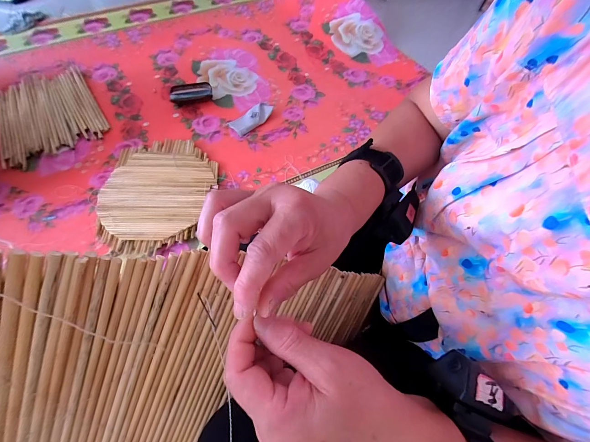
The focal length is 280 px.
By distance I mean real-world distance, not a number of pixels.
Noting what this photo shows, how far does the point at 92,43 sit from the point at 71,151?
2.317ft

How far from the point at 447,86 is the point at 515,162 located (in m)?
0.11

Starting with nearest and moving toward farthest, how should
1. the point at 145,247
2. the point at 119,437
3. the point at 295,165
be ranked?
1. the point at 119,437
2. the point at 145,247
3. the point at 295,165

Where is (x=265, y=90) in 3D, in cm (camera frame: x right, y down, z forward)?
(-12.0, -53.0, 111.7)

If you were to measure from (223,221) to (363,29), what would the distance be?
148.7 centimetres

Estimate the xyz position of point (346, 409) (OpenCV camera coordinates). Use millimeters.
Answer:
(30, 109, 160)

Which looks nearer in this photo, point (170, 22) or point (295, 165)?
point (295, 165)

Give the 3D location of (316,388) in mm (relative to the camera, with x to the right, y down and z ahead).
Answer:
(13, 100, 165)

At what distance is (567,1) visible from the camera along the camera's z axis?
0.16 meters

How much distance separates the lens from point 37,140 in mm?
947

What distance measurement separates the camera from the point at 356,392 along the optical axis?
0.17 meters

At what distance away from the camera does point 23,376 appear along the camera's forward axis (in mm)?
193

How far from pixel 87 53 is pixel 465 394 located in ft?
5.56

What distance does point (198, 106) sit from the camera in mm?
1041

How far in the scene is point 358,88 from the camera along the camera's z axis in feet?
3.82

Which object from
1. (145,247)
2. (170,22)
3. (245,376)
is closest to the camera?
(245,376)

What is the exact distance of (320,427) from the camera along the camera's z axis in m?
0.15

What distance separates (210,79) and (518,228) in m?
1.23

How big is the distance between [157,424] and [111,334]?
0.15 meters

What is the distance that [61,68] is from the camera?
116.2 cm

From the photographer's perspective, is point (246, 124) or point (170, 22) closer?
point (246, 124)

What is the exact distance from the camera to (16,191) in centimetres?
85.4

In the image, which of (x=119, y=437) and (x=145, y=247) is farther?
(x=145, y=247)
